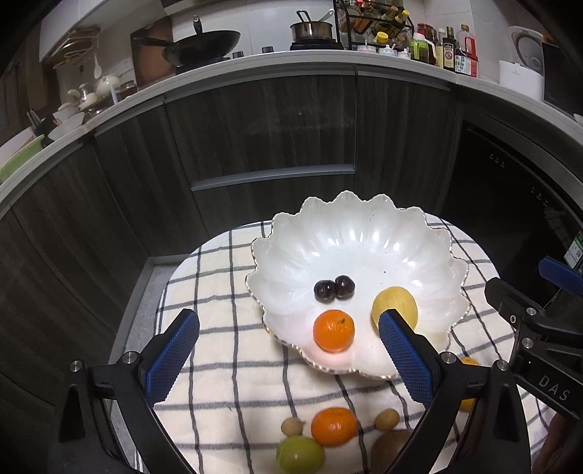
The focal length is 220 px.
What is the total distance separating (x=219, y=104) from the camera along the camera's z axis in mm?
548

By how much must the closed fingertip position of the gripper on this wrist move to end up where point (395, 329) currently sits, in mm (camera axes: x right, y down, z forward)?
(48, 2, -43)

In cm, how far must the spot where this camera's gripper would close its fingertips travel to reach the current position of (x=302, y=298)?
17.2

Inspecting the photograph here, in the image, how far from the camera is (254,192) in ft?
2.530

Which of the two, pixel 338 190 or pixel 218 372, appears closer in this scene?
pixel 218 372

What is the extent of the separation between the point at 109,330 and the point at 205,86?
3.092 feet

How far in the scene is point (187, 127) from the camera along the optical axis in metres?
0.588

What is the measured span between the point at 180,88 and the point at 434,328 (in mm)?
813

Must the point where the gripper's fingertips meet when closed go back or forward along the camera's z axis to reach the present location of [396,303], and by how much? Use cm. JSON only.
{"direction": "forward", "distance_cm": 8.9}

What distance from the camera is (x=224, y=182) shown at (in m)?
0.738

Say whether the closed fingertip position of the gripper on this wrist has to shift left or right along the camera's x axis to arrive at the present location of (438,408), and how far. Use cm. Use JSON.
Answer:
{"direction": "right", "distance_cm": 4.4}

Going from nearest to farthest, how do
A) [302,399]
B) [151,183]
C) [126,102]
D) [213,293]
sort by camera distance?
[302,399]
[213,293]
[126,102]
[151,183]

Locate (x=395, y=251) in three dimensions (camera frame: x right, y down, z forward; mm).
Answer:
(170, 5, 331)

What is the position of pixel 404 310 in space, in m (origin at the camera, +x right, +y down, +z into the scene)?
(0.125, 0.068, 0.214)

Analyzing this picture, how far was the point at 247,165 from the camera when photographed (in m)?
0.703

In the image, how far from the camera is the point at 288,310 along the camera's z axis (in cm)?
27.4

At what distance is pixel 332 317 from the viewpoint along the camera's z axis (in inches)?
9.09

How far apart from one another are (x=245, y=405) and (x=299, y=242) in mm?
241

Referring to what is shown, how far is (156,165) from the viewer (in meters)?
0.664

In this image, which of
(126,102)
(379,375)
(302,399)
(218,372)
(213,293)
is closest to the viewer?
(379,375)

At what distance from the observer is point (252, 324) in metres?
0.283

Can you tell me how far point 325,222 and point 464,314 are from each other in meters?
0.248

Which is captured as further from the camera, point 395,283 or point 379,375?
point 395,283

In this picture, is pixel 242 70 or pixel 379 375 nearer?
pixel 379 375

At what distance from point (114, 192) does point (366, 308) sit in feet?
3.259

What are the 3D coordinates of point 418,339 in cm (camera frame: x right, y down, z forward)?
(5.3, 3.8, 7.5)

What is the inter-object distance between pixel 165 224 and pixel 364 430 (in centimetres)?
96.0
